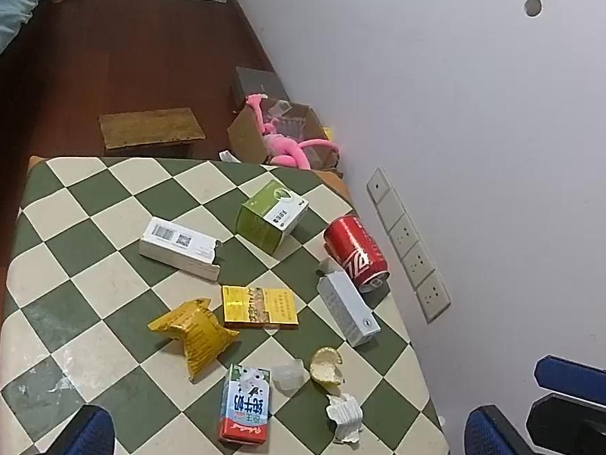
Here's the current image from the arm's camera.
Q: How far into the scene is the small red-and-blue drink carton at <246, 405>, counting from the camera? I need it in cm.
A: approx. 46.9 centimeters
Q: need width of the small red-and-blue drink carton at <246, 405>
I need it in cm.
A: approx. 5.6 centimeters
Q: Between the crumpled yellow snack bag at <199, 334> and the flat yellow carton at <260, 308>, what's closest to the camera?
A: the crumpled yellow snack bag
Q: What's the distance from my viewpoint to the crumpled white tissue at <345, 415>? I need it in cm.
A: approx. 50.1 centimeters
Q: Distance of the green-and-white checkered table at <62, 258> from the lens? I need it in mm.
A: approx. 525 millimeters
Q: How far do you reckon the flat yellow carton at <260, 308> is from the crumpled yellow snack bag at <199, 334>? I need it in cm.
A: approx. 11.6 centimeters
